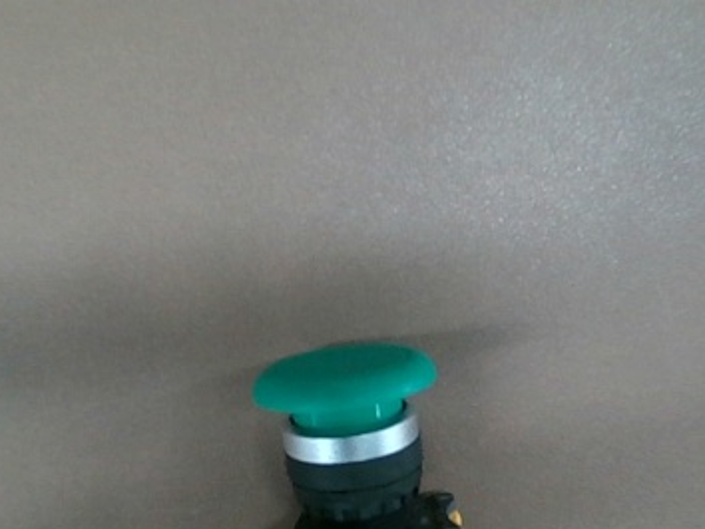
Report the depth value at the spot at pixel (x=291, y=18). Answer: Estimated at 18.1 cm.
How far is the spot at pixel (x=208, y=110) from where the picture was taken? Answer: The depth is 18.3 cm.
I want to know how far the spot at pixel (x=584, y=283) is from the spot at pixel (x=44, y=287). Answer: They're about 12.8 cm apart.
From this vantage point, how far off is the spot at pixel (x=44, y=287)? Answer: It's 18.6 cm away.
